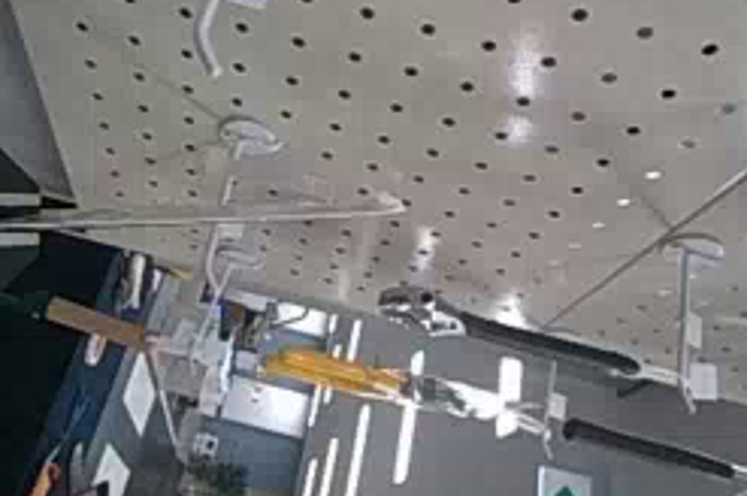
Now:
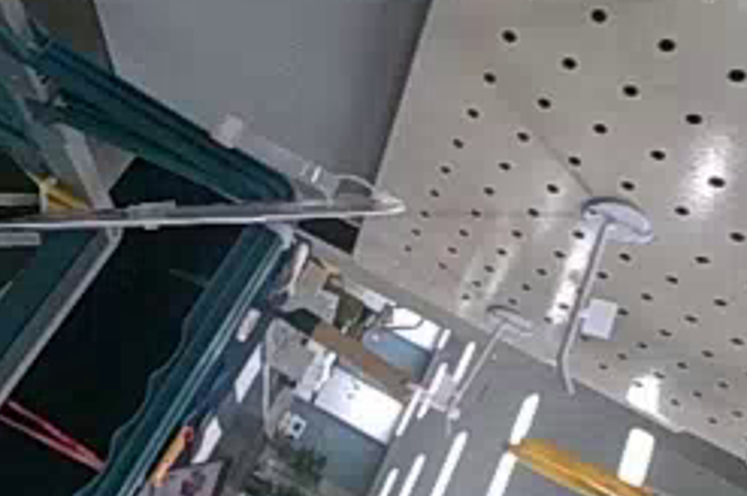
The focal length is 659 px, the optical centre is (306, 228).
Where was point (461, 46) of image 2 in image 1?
[45, 3]
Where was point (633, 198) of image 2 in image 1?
[246, 112]
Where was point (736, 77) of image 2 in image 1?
out of view
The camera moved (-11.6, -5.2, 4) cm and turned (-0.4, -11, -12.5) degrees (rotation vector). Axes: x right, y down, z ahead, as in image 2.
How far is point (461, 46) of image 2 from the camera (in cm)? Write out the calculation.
In image 1: (45, 3)
Lens distortion: small
Without the rotation = (45, 3) rotated by (0.4, 11, 12.5) degrees = (233, -27)
Parallax in x = 233 - 461 = -228 px
Pixels from centre = 233 - 306 = -73 px
Depth = (focal length * move right - pixels from centre * move ahead) / parallax = (659 * (-11.6) - (-73) * 4) / (-228) = (-7644.4 - (-292)) / (-228) = -7352.4 / (-228) = 32.2 cm
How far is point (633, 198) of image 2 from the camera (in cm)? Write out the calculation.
In image 1: (246, 112)
Lens distortion: small
Without the rotation = (246, 112) rotated by (0.4, 11, 12.5) degrees = (399, 110)
Parallax in x = 399 - 633 = -234 px
Pixels from centre = 399 - 306 = 93 px
Depth = (focal length * move right - pixels from centre * move ahead) / parallax = (659 * (-11.6) - 93 * 4) / (-234) = (-7644.4 - 372) / (-234) = -8016.4 / (-234) = 34.3 cm
